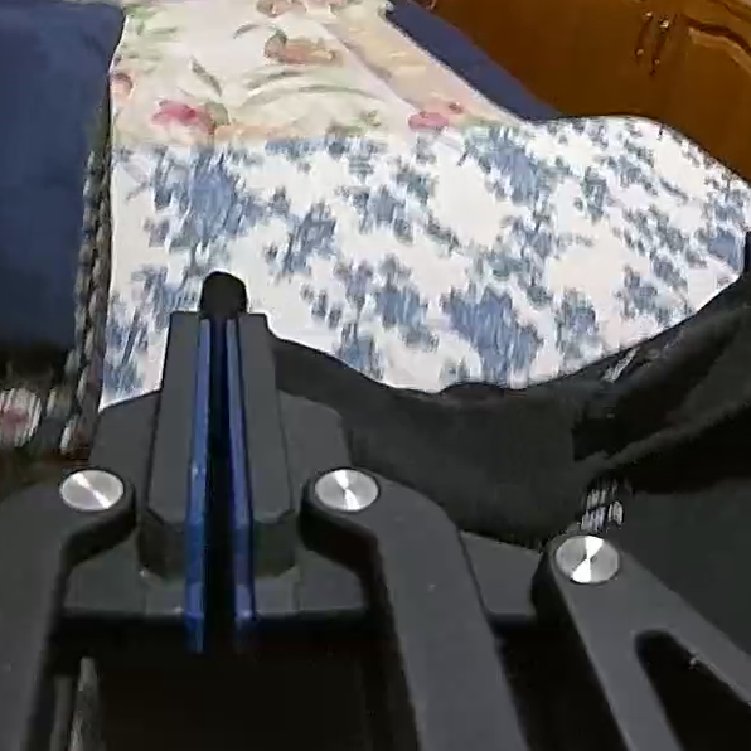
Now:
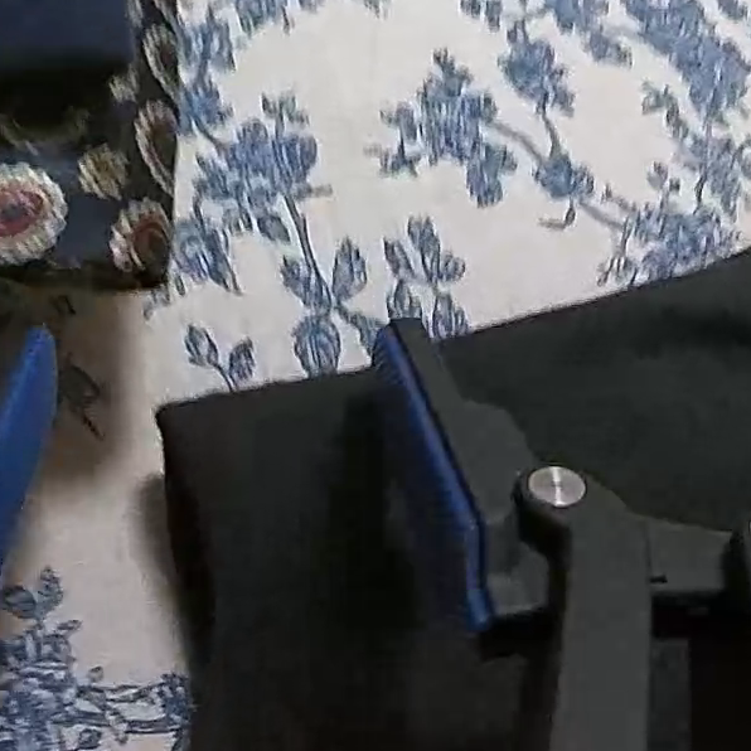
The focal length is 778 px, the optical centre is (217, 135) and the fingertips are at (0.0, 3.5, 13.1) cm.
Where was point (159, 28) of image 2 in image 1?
[93, 330]
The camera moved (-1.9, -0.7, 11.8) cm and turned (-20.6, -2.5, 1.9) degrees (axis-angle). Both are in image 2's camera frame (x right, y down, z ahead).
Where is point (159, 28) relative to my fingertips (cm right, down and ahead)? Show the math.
Match in image 1: (93, 330)
Lens distortion: too large to triangulate
Depth by eye ~ 14.7 cm
Right of the camera = (x - centre x) * depth / focal length = (159 - 217) * 14.7 / 778 = -1.1 cm
Down from the camera = (y - centre y) * depth / focal length = (28 - 135) * 14.7 / 778 = -2.0 cm
Offset = (right, down, depth) - fingertips = (-1.1, -2.0, 14.7) - (0.0, 3.5, 13.1) = (-1.1, -5.5, 1.6) cm
Would the fingertips close on that exact spot? no
